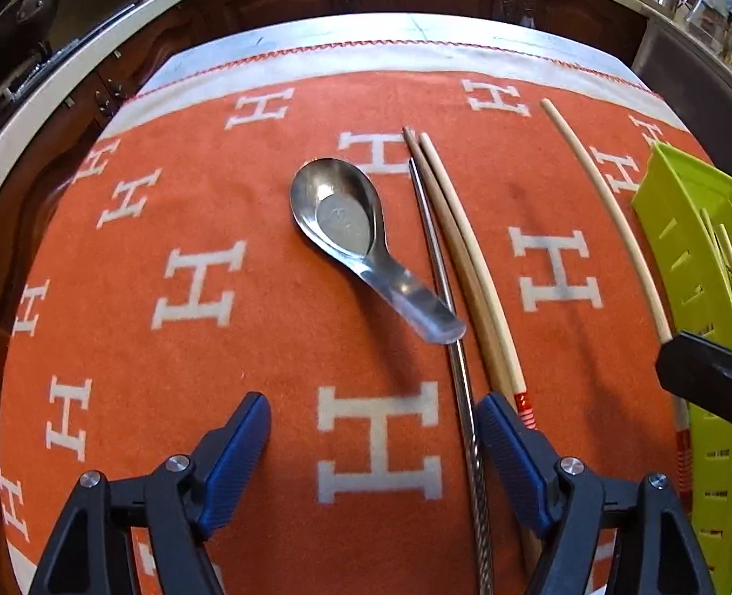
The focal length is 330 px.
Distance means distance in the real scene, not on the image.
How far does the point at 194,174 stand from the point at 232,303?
10.3 cm

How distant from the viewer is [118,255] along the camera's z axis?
16.0 centimetres

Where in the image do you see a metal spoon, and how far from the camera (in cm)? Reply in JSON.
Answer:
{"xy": [360, 237], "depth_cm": 14.7}

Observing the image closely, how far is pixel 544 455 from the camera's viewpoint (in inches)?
2.90

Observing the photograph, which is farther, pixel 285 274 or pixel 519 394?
pixel 285 274

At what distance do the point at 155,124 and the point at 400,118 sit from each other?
0.21 meters

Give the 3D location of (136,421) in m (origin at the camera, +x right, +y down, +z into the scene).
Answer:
(-0.107, 0.056, 0.119)

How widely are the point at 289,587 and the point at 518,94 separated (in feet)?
1.08

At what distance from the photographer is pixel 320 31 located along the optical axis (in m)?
0.28

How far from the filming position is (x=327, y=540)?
0.10 metres

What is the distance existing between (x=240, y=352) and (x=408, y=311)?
76 millimetres

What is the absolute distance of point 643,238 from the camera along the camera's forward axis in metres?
0.14

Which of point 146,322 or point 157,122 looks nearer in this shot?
point 146,322

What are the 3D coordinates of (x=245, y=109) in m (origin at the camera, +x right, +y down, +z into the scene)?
(-0.090, -0.142, 0.209)

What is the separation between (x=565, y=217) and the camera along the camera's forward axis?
0.499 ft

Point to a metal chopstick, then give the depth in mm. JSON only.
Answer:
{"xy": [452, 355], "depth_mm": 125}

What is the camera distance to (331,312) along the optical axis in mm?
136

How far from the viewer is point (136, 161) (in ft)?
0.66

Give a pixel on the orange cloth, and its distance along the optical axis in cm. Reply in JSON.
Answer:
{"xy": [198, 291], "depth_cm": 14.5}

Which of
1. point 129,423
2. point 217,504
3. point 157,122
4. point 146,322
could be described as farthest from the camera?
point 157,122
